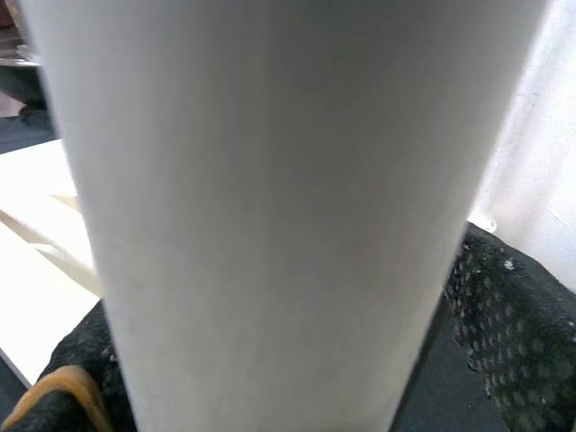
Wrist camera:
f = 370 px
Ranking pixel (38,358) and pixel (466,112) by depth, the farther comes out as pixel (38,358).
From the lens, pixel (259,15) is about 3.2 centimeters away.
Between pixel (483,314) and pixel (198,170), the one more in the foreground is pixel (198,170).
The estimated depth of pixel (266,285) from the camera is 4.3 centimeters.
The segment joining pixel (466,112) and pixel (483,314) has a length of 3.8 centimeters.
